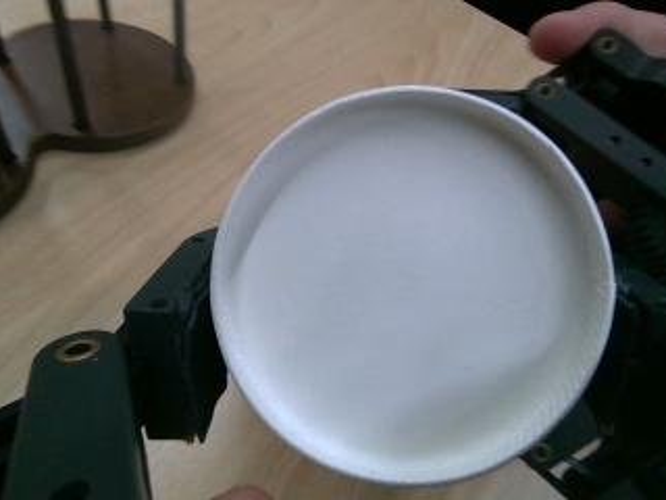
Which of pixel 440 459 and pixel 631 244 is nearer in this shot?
pixel 440 459

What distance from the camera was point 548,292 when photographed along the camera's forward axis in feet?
0.250

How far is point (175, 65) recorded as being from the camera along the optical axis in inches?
10.17

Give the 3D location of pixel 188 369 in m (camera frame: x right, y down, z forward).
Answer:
(-0.024, 0.020, 0.076)

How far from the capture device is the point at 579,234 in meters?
0.076

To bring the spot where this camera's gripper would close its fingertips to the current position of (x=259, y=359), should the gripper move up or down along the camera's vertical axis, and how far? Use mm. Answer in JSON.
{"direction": "down", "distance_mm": 17}

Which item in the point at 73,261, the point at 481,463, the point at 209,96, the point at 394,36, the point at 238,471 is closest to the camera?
the point at 481,463

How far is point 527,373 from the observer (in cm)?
7.6

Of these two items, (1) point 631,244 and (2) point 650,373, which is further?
(1) point 631,244

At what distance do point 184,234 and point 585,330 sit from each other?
7.34 inches

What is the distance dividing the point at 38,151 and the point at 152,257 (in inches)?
3.23

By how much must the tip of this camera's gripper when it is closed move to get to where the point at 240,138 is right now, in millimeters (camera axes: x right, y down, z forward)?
(-66, -68, 156)

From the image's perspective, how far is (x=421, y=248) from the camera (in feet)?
0.259

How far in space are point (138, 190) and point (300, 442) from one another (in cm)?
19.0

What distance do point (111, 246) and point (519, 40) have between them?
422 mm

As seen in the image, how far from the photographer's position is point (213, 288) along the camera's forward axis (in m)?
0.078

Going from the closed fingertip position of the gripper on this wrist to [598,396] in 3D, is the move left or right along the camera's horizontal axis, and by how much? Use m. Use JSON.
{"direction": "right", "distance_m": 0.037}

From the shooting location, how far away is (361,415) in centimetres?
7.8

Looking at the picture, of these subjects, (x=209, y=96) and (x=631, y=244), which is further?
(x=209, y=96)

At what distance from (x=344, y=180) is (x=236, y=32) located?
0.300 metres

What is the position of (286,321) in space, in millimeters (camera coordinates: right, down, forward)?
(-8, 13, 81)

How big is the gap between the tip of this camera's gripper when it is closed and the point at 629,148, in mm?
74

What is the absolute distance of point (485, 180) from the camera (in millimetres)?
79

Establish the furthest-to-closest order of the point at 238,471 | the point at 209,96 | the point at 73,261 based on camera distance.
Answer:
the point at 209,96 → the point at 73,261 → the point at 238,471

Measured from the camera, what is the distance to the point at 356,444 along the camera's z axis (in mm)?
76

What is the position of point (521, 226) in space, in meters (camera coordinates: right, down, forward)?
(0.033, -0.004, 0.078)

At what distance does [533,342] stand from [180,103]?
0.783 ft
